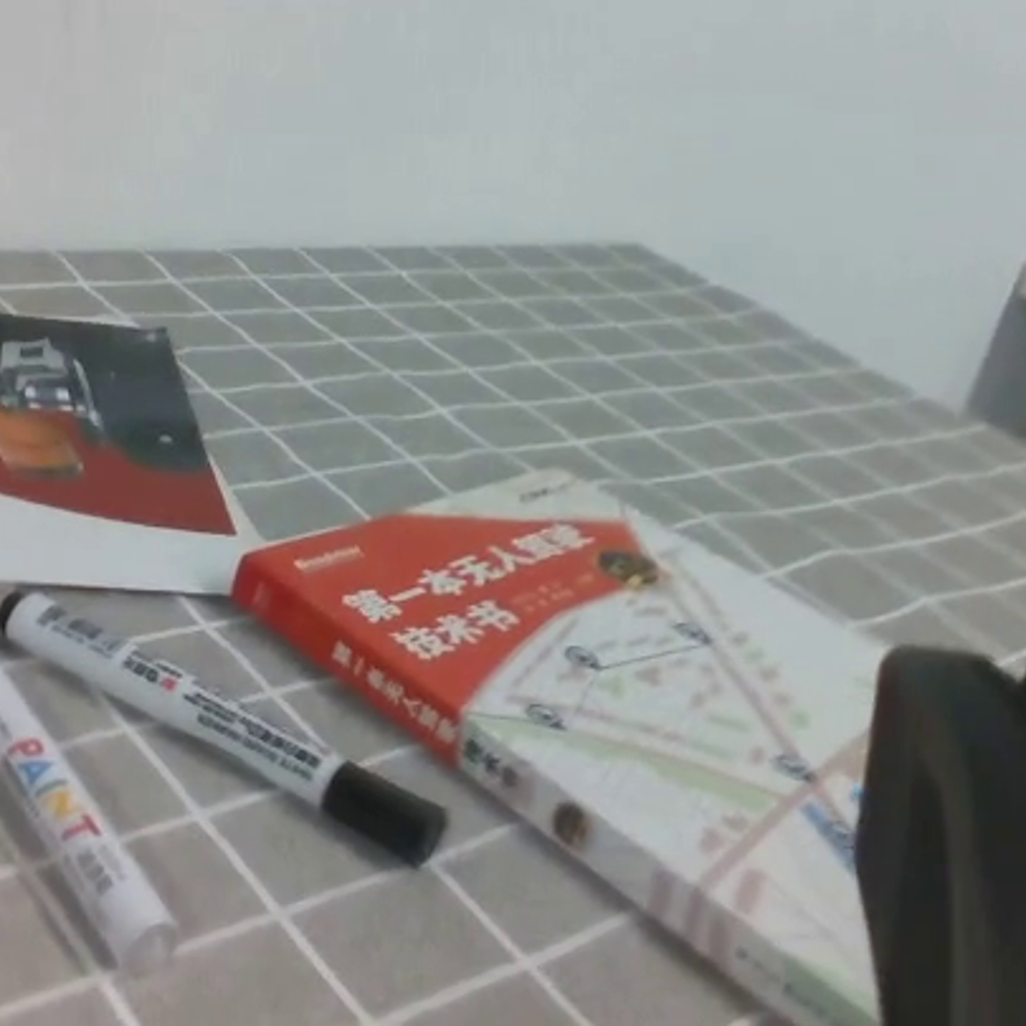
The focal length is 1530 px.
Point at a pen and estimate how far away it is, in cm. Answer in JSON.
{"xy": [345, 791], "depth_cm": 40.5}
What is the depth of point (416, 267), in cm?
89.6
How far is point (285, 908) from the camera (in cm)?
37.6
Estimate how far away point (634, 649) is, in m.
0.505
